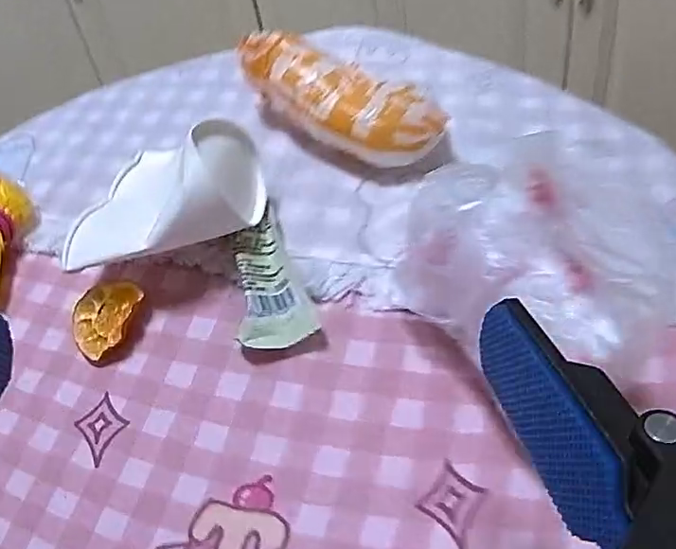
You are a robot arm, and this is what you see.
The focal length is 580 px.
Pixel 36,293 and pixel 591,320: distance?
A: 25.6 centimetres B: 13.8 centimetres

A

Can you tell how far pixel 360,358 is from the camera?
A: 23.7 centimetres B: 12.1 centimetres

A

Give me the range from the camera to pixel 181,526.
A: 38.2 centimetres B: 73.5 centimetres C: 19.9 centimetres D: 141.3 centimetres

C

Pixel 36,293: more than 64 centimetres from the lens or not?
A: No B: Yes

A

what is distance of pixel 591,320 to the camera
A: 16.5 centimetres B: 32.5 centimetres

A

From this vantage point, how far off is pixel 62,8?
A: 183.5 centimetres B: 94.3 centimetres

B

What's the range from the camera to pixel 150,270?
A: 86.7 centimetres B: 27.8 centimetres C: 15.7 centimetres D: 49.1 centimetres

B

